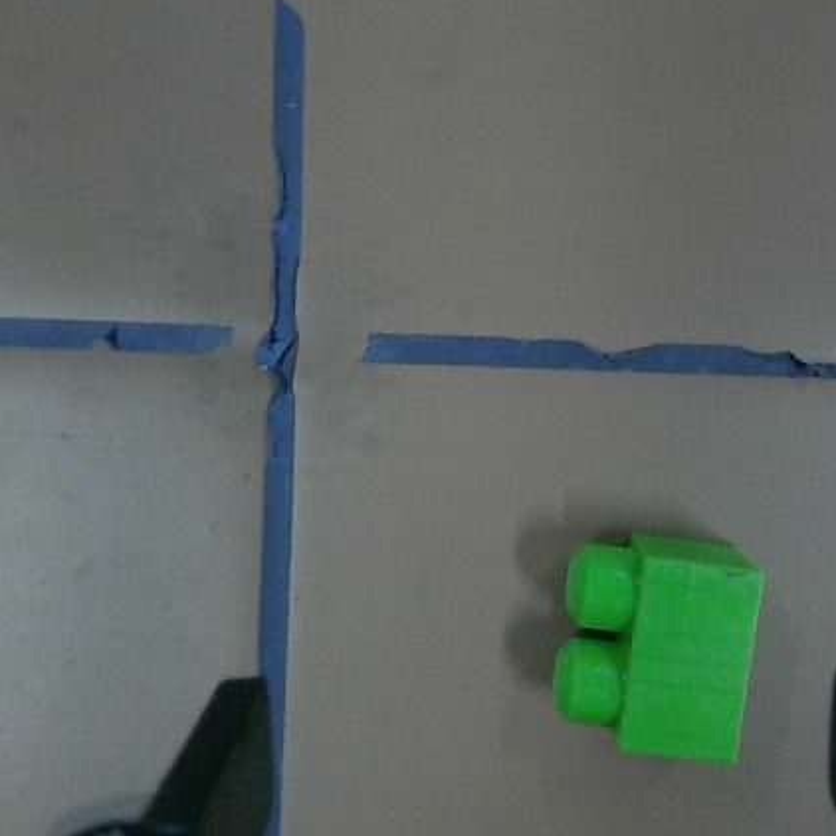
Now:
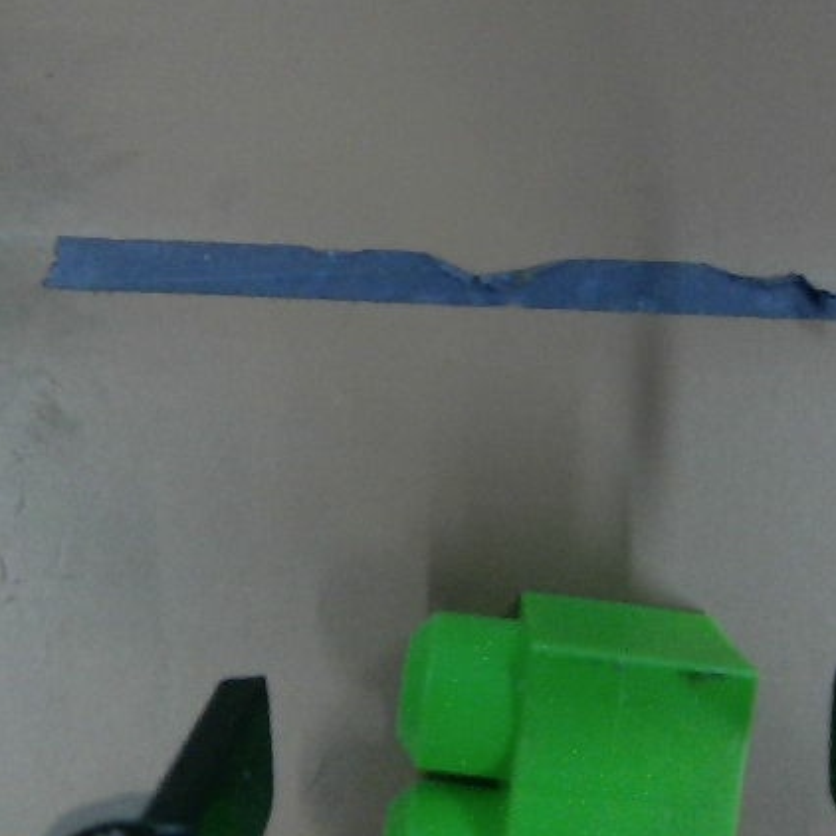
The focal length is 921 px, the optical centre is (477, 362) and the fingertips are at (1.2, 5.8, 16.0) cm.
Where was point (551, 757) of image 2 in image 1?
[655, 617]
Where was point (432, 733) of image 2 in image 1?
[591, 606]
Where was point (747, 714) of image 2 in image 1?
[758, 593]
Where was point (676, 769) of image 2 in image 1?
[720, 622]
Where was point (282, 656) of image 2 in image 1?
[494, 570]
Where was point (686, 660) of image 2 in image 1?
[726, 566]
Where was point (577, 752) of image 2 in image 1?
[668, 615]
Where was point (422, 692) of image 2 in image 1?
[586, 583]
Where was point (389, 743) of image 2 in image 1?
[555, 618]
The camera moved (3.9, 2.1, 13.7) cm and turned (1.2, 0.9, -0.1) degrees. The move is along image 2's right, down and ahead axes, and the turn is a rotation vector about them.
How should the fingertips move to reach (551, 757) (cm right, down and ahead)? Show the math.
Match in image 1: (655, 617)
Lens distortion: small
Corrected for the turn = (655, 617) rotated by (-1.2, -0.9, 0.1) degrees = (641, 637)
Shift in y = 637 − 757 = -120 px
Pixels from centre = 637 − 362 = 275 px
Depth = (focal length × move down − pixels from centre × move ahead) / shift = (921 × 2.1 − 275 × 13.7) / (-120) = (1934.1 − 3767.5) / (-120) = -1833.4 / (-120) = 15.3 cm
Right of the camera = (x − centre x) × depth / focal length = (551 − 477) × 15.3 / 921 = 1.2 cm
Down from the camera = (y − centre y) × depth / focal length = (757 − 362) × 15.3 / 921 = 6.6 cm
From the fingertips = (right, down, depth) − fingertips = (1.2, 6.6, 15.3) − (1.2, 5.8, 16.0) = (0.0, 0.8, -0.7) cm
Between the fingers? yes
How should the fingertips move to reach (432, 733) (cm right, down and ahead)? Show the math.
Match in image 1: (591, 606)
Lens distortion: small
Corrected for the turn = (591, 606) rotated by (-1.2, -0.9, 0.1) degrees = (577, 626)
Shift in x = 577 − 432 = 145 px
Pixels from centre = 577 − 477 = 100 px
Depth = (focal length × move right − pixels from centre × move ahead) / shift = (921 × 3.9 − 100 × 13.7) / 145 = (3591.9 − 1370) / 145 = 2221.9 / 145 = 15.3 cm
Right of the camera = (x − centre x) × depth / focal length = (432 − 477) × 15.3 / 921 = -0.7 cm
Down from the camera = (y − centre y) × depth / focal length = (733 − 362) × 15.3 / 921 = 6.2 cm
From the fingertips = (right, down, depth) − fingertips = (-0.7, 6.2, 15.3) − (1.2, 5.8, 16.0) = (-1.9, 0.4, -0.7) cm
Between the fingers? yes
